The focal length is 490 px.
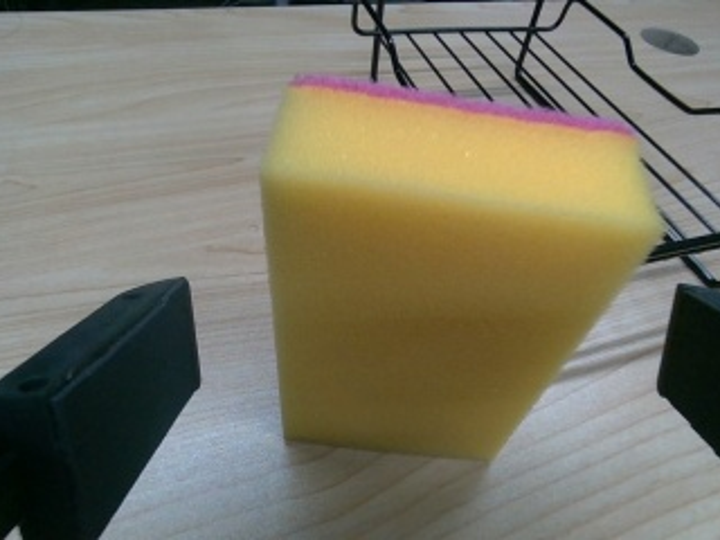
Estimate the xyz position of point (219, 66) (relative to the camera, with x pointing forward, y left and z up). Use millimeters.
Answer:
(303, 86, 125)

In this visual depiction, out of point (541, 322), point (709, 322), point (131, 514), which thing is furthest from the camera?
point (131, 514)

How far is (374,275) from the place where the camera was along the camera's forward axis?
0.095 metres

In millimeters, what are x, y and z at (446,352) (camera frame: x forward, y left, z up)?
(113, -20, -19)

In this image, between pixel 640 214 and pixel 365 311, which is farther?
pixel 365 311

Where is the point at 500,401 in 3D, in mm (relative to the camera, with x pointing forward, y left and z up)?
(129, -38, -35)

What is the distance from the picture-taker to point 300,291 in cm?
10.2

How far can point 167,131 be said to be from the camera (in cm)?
25.8

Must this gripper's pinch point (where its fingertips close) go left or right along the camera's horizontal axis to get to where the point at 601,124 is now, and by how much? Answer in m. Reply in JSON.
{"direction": "right", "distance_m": 0.035}

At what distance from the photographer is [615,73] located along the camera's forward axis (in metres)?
0.352

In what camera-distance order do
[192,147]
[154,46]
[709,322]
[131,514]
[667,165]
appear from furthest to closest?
[154,46], [667,165], [192,147], [131,514], [709,322]

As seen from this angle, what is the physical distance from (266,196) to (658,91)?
0.348 meters

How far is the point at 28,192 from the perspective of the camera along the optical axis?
8.73 inches

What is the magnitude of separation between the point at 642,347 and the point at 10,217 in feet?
0.888

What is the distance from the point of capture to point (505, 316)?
101 millimetres

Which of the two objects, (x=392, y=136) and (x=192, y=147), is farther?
(x=192, y=147)

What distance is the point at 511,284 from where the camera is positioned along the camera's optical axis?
0.307ft

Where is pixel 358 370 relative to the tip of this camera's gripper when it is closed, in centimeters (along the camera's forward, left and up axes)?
(1.1, 1.4, -1.8)

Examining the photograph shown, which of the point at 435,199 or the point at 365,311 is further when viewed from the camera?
the point at 365,311

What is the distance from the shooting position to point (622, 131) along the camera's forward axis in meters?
0.095

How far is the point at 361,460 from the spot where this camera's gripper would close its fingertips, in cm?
7.3

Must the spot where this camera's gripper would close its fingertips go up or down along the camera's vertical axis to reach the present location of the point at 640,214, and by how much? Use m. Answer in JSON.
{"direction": "up", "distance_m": 0.017}

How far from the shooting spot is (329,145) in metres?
0.084

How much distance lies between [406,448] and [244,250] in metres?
0.106

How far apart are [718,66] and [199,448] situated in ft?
1.511

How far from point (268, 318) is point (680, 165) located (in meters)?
0.238
